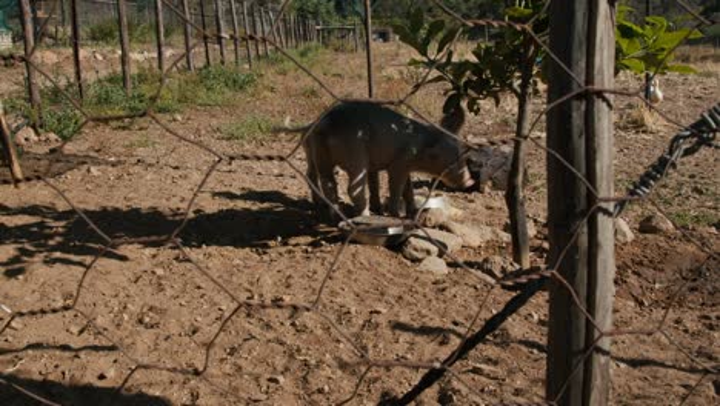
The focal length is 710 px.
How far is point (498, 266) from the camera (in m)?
4.094
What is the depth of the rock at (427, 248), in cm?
425.8
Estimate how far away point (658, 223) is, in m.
4.773
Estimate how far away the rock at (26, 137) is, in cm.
706.2
